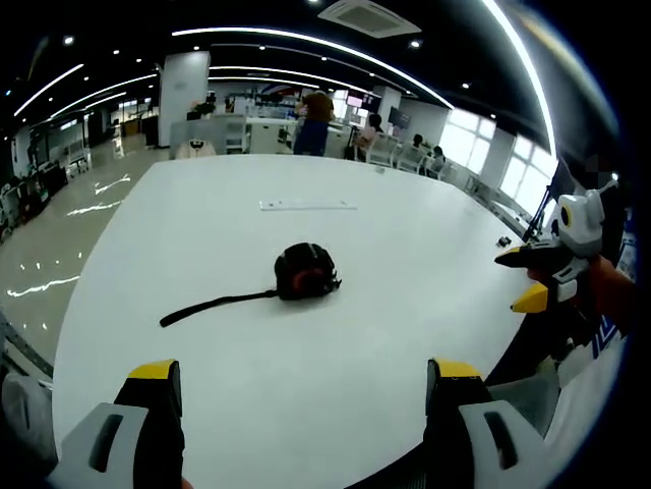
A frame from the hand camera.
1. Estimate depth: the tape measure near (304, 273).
about 29.7cm
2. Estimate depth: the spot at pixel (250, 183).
about 65.6cm
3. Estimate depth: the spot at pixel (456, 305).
about 38.5cm
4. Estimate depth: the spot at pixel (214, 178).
about 65.5cm
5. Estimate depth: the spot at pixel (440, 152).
about 318.4cm
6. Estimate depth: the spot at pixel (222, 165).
about 77.3cm
